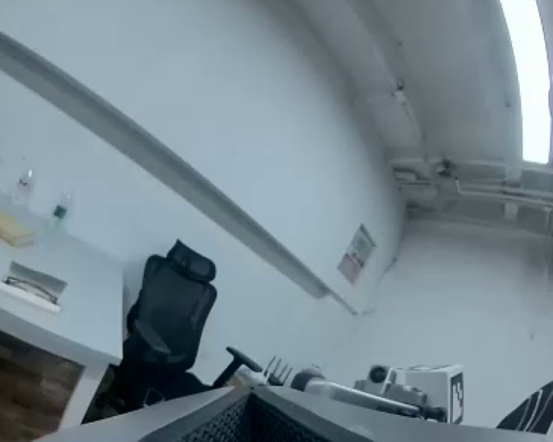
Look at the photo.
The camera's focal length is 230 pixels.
(1) Pick the nearer of the spot at (103, 189) and the spot at (276, 135).
Solution: The spot at (103, 189), by the look of it.
(2) Pick the nearer of the spot at (344, 365) and the spot at (70, 90).
Solution: The spot at (70, 90), by the look of it.
(3) Pick the nearer of the spot at (359, 283) and the spot at (408, 105).
Solution: The spot at (408, 105), by the look of it.
(4) How far from the spot at (343, 407) is the spot at (408, 105)?
Solution: 7.3 ft
